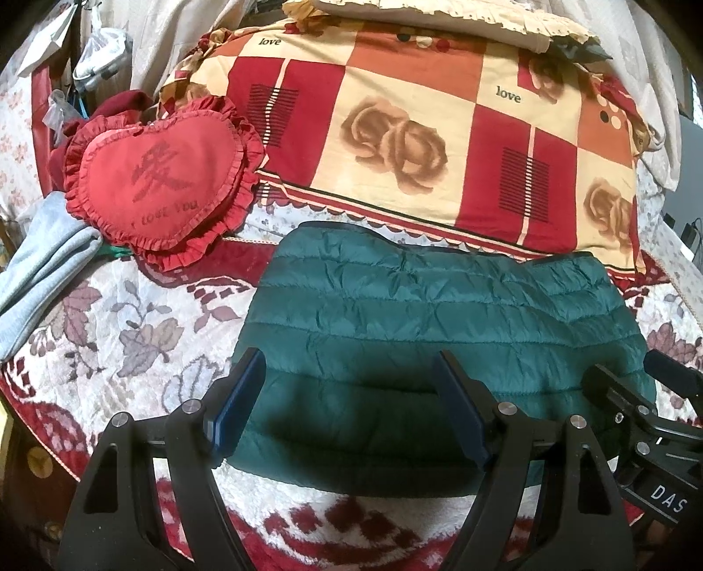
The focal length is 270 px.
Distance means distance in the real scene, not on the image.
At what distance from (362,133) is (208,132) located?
312mm

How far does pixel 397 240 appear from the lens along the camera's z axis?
0.478 metres

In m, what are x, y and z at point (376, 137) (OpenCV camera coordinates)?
(0.053, -0.279, 0.448)

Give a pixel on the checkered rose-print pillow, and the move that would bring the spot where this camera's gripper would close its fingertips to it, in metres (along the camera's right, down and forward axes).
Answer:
(418,145), offset (0.130, -0.298, 0.311)

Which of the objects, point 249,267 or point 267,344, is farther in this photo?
point 249,267

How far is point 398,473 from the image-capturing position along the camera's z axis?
5.39 inches

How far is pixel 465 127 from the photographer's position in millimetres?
417

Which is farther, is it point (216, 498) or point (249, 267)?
point (249, 267)

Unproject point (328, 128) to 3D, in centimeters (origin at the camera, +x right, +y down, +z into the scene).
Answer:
(-3.7, -30.3, 45.2)

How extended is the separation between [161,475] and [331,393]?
21.5 cm

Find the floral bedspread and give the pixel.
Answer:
(110, 333)

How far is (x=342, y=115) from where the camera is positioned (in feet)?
1.448

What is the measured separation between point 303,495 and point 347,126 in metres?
0.552

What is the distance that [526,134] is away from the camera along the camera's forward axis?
396mm

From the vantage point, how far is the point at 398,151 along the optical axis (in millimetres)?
449

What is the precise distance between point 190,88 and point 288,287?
60.0 centimetres

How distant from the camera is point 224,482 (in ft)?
0.588

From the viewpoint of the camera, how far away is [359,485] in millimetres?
143

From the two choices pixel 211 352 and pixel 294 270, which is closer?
pixel 294 270
